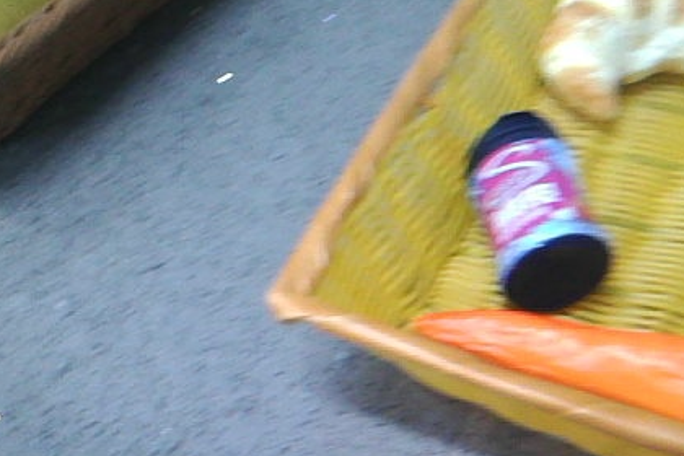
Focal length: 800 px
- In the wrist camera image, does the yellow basket @ 372,139 need to be moved right or left to be at the carrot @ 608,367?
- Right.
- To bring the small jar @ 536,210 to the yellow basket @ 372,139, should the robot move it toward the left or the right side of the image?
- Left.
- In terms of width, is the small jar @ 536,210 smaller than 20 mm? Answer yes or no.
- No.
- Which way, up or down in the image, would the carrot @ 608,367 have to slide to end up at the yellow basket @ 372,139?
- Up.
- Starting from the small jar @ 536,210, which way in the image do you go to reach the yellow basket @ 372,139: up or down?
- Up.
